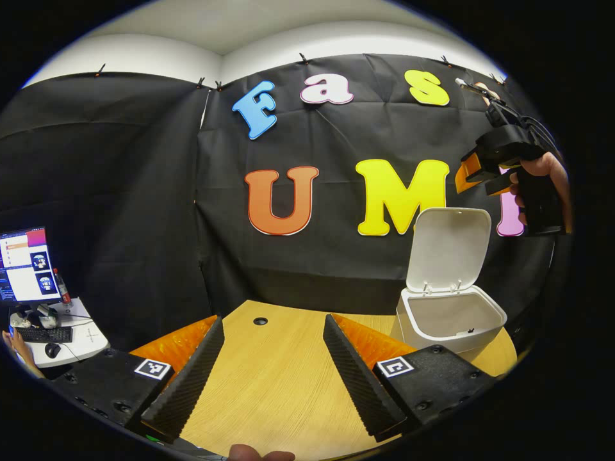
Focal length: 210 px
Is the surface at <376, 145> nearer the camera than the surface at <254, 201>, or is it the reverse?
surface at <376, 145>
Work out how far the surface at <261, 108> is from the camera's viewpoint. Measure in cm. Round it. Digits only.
72
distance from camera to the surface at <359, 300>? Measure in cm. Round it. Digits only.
75
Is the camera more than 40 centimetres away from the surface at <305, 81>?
Yes.
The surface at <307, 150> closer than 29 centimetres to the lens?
No.
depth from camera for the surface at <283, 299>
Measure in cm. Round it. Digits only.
82
